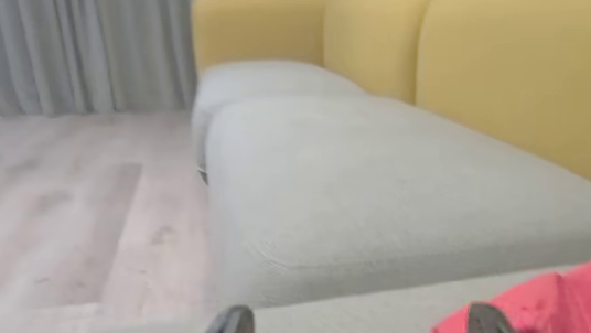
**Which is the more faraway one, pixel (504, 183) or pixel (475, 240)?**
Pixel (504, 183)

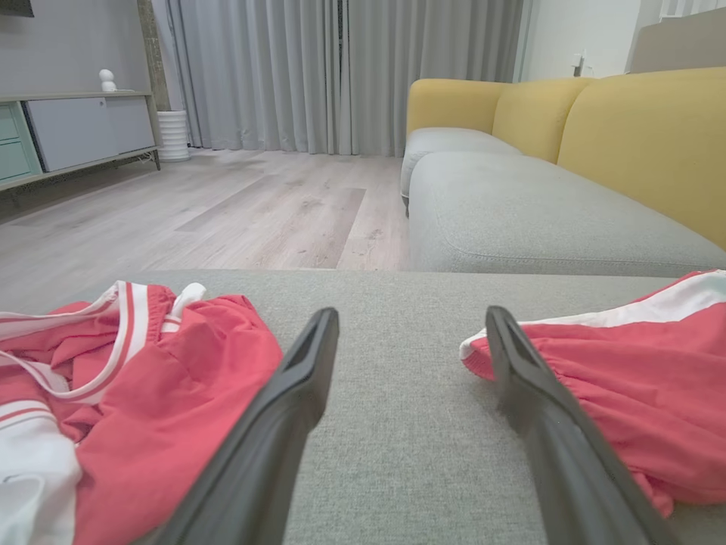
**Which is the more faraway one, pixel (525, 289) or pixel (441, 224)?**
Pixel (441, 224)

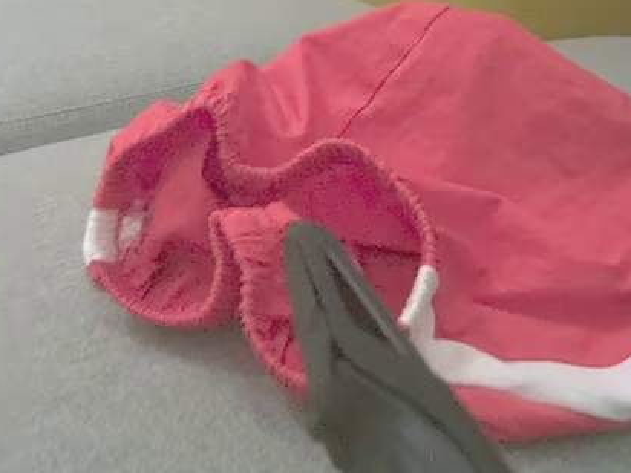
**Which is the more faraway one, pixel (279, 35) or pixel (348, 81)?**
Pixel (279, 35)

